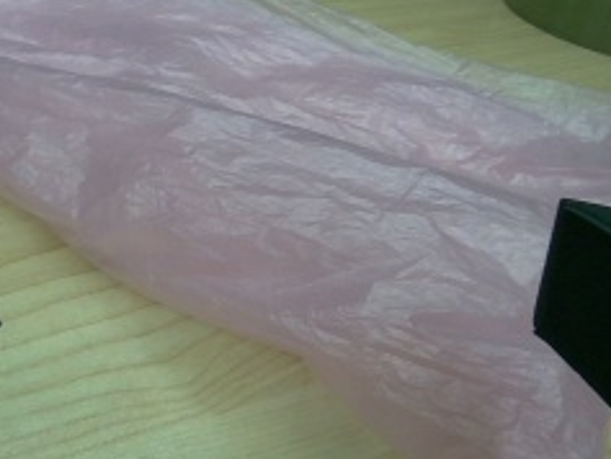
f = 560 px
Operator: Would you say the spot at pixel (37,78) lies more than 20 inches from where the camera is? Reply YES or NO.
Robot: NO
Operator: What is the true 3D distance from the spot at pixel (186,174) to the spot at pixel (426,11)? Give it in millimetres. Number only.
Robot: 232
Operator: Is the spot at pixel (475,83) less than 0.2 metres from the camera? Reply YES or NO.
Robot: NO
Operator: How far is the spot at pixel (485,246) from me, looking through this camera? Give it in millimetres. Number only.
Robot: 199
